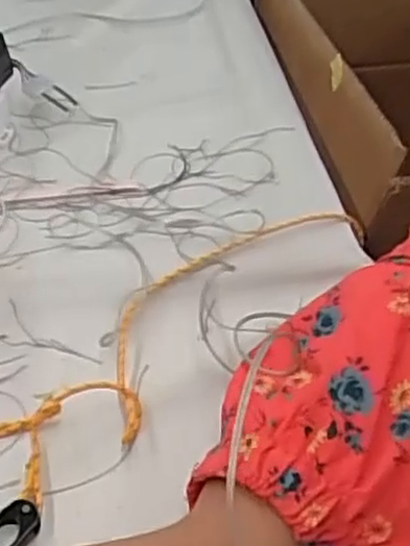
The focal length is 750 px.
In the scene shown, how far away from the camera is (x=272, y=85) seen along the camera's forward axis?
2.068ft

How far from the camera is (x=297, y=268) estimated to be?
1.518ft

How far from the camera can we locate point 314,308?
0.360m

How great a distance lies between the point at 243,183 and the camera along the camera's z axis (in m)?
0.526

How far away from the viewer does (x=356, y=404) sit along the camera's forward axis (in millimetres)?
300

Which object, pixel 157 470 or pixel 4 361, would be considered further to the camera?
pixel 4 361

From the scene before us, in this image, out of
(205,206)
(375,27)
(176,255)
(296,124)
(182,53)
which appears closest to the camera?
(176,255)

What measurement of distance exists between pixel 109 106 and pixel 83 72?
0.072 m

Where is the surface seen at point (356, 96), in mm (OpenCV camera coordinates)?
(117, -138, 589)

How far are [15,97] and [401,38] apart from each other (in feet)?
1.455

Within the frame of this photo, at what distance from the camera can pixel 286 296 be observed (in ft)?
1.491

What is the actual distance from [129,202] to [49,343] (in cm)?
13.6

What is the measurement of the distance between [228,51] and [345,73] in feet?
0.451

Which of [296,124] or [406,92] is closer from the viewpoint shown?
[296,124]

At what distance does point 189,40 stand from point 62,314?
1.258ft

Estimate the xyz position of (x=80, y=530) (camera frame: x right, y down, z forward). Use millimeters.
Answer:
(-56, 116, 340)

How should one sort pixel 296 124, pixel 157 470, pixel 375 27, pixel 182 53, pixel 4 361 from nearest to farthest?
pixel 157 470, pixel 4 361, pixel 296 124, pixel 182 53, pixel 375 27

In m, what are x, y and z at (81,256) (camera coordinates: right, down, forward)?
(-0.078, -0.010, 0.468)

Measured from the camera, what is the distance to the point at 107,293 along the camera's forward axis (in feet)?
1.466

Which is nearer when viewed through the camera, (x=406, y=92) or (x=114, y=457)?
(x=114, y=457)

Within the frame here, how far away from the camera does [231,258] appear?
1.501ft

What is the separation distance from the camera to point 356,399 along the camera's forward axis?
0.301 m

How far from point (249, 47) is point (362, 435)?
1.590ft
